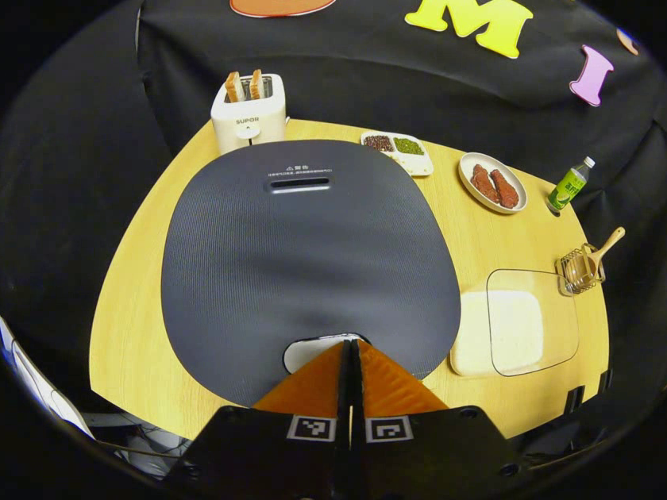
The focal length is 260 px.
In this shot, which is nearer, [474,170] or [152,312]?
[152,312]

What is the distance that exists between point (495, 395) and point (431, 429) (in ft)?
1.149

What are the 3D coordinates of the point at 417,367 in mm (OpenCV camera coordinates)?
(49, 82, 132)

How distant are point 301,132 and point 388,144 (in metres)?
0.198

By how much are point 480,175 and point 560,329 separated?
1.380ft

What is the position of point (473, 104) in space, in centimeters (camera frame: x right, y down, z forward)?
(38.3, -47.1, 52.3)

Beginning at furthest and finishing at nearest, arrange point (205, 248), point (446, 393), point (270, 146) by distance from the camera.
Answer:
1. point (446, 393)
2. point (270, 146)
3. point (205, 248)

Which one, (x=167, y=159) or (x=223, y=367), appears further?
(x=167, y=159)

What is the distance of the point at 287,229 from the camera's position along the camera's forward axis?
0.540ft

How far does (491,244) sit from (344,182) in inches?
14.52

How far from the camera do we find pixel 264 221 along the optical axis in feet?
0.544

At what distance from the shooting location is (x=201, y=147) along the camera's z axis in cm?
46.6

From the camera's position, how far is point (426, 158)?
494 millimetres

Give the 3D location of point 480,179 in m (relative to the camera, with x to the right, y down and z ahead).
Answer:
(0.326, -0.181, 0.482)

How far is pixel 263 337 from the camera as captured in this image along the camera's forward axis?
0.440ft

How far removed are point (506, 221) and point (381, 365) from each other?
1.647 ft

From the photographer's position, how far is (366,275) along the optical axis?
15.6cm

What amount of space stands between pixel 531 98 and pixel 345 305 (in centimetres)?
83.7

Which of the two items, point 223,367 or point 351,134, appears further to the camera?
point 351,134

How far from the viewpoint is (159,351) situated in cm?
26.2

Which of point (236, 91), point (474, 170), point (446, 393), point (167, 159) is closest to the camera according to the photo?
point (446, 393)

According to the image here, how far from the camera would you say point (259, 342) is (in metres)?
0.133

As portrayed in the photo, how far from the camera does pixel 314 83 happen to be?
1.680ft
